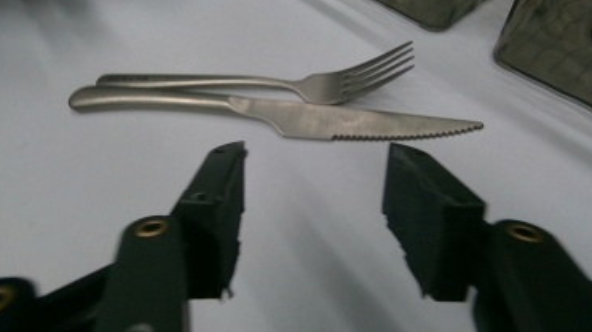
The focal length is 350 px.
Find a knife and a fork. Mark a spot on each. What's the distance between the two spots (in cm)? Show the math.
Knife: at (307, 122), depth ≈ 18.0 cm
Fork: at (331, 88), depth ≈ 18.9 cm
Gap in the image plane ≈ 2.3 cm
Depth gap = 18.9 - 18.0 = 0.9 cm
Distance = √(gap in the image plane² + depth gap²) = √(2.3² + 0.9²) = 2.5 cm
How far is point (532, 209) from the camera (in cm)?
13.7
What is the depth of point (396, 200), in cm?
9.2
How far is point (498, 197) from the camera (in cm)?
14.2
